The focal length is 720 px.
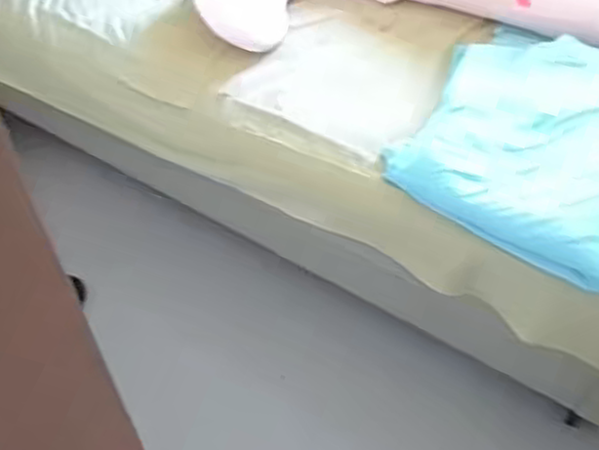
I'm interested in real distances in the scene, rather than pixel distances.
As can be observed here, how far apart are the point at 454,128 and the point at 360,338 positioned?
43.5 centimetres

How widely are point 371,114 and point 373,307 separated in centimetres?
36.5

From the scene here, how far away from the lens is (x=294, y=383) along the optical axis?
1.357 metres

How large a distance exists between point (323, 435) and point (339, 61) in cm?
71.3

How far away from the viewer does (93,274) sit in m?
1.176

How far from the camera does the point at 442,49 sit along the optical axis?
139.9 cm

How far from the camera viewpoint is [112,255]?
1187 millimetres

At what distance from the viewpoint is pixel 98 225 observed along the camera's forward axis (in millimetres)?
1151

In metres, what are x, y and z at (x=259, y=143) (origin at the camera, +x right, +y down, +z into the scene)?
(-0.070, -0.143, 1.261)

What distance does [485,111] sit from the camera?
1.232 metres

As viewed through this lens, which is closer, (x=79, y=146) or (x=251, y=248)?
(x=79, y=146)

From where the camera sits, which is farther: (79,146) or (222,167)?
(222,167)

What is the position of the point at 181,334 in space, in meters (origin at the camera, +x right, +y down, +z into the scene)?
(-0.208, 0.192, 1.290)

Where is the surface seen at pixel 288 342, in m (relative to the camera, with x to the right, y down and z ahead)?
(-0.021, 0.216, 1.356)

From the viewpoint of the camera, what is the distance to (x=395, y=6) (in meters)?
1.513

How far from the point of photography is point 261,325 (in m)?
1.342

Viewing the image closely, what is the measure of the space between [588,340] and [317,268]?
47.8 cm

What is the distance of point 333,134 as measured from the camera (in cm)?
130.6

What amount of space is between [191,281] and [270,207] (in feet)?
0.627

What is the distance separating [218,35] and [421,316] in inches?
26.88

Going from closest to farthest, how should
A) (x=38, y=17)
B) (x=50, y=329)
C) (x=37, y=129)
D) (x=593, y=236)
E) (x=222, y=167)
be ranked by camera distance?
(x=50, y=329), (x=37, y=129), (x=593, y=236), (x=222, y=167), (x=38, y=17)

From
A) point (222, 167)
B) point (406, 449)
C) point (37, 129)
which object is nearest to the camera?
point (37, 129)

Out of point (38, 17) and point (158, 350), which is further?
point (38, 17)
